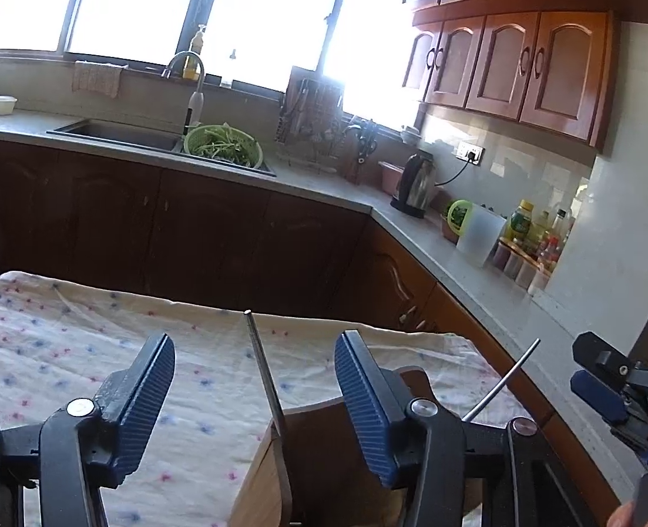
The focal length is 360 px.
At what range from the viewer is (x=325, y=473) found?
211 mm

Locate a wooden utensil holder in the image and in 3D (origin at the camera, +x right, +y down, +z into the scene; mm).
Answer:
[263, 524], at (-25, 144, 160)

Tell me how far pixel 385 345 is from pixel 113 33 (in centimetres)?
181.5

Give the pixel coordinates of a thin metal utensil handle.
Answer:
[266,378]

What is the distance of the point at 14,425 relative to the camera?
20.6 centimetres

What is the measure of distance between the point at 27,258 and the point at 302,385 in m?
1.15

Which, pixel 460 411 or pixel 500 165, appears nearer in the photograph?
pixel 460 411

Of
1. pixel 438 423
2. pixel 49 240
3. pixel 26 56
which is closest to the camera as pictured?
pixel 438 423

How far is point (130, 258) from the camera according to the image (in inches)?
43.21

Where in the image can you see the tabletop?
(34, 360)

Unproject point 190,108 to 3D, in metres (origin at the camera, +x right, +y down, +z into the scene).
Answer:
(-0.517, -0.627, 1.291)

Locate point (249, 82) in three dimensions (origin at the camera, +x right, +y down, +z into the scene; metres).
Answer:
(-0.330, -0.878, 1.579)

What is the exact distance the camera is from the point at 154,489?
0.761ft

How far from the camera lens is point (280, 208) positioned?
1.18 metres

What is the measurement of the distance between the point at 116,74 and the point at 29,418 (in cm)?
151.9

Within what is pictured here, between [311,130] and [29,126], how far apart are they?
1118 mm

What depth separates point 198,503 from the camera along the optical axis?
0.785 ft

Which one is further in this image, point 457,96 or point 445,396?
point 457,96

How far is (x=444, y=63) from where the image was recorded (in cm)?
135.4

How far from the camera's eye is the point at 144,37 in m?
1.35
